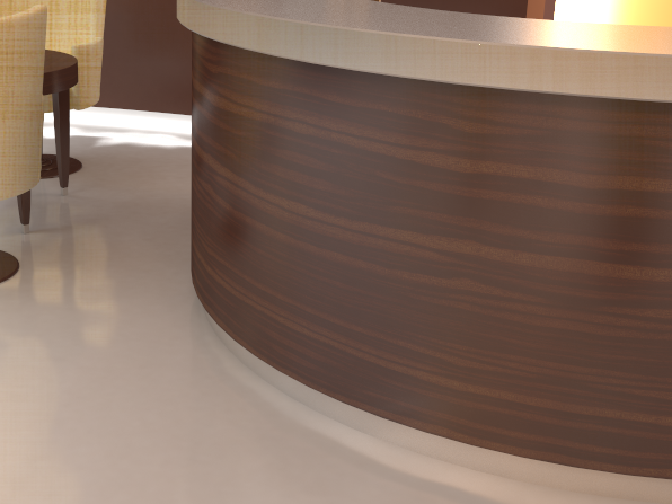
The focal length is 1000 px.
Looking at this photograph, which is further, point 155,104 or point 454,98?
point 155,104

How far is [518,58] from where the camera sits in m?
2.19

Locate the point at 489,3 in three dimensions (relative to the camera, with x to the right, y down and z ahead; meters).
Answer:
(0.77, -1.25, 5.05)

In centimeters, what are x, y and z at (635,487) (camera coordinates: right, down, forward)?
(72, 57, 254)

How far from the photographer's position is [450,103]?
233cm

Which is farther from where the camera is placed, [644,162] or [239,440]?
[239,440]

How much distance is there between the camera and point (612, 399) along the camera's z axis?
2.44 metres

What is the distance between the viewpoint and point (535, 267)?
238 centimetres

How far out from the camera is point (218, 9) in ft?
8.96

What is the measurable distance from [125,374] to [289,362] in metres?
0.53

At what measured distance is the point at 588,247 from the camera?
233 cm

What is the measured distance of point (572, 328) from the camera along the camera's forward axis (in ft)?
7.87

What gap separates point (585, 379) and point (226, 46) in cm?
133

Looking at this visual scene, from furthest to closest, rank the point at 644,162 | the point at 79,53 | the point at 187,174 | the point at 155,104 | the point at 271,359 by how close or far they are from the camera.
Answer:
the point at 155,104
the point at 187,174
the point at 79,53
the point at 271,359
the point at 644,162

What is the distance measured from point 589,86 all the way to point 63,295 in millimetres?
2112

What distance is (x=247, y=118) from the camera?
279 centimetres

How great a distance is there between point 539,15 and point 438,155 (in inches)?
116

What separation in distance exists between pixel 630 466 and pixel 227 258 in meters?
1.26

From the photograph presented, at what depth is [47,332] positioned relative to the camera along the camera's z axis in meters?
3.25

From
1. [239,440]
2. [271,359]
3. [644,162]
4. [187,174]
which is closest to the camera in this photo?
[644,162]

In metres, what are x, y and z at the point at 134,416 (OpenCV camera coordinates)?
(-0.56, 0.46, 2.78)

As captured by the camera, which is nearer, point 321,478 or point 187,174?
point 321,478

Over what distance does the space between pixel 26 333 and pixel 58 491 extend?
0.94 metres
